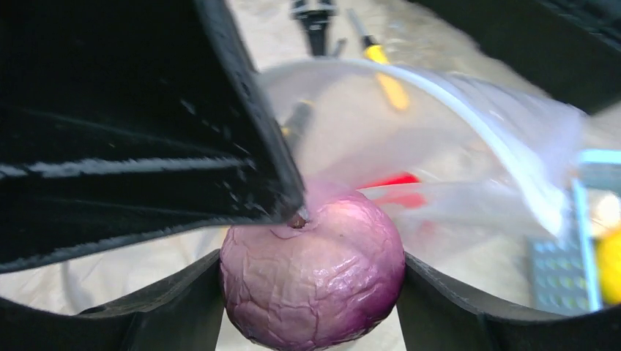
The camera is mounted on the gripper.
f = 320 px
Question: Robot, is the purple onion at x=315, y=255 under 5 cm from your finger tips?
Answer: Yes

